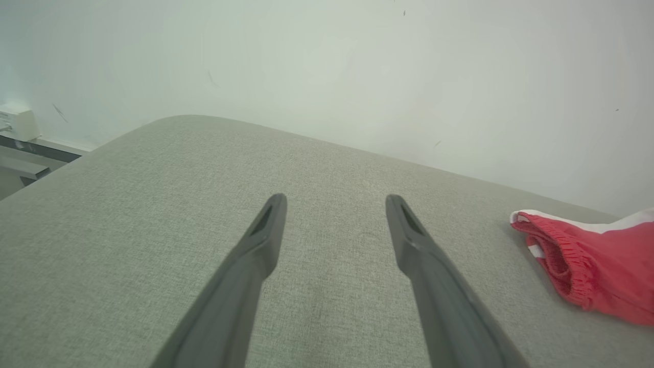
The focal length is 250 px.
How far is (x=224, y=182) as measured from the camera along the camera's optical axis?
28.6 centimetres

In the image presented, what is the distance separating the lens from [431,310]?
6.6cm

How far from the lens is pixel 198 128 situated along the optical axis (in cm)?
40.2

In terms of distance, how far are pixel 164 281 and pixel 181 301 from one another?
0.023 m

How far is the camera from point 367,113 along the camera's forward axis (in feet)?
1.992

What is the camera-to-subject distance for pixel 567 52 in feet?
1.650

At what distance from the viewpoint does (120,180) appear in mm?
262

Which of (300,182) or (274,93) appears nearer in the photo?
(300,182)

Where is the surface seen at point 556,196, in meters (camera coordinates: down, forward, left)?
(0.007, 0.684, -0.659)

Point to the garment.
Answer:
(608, 276)

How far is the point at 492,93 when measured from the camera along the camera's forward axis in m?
0.561

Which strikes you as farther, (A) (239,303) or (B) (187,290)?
(B) (187,290)

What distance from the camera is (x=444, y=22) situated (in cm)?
49.8

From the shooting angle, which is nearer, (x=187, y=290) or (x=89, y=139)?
(x=187, y=290)

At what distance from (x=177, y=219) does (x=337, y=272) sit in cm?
15.9

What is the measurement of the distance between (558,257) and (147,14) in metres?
0.837

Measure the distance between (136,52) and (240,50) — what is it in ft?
0.848

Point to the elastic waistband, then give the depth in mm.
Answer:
[562, 260], 247 mm

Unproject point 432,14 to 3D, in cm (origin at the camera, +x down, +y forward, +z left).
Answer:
(-37.0, 49.3, -21.6)
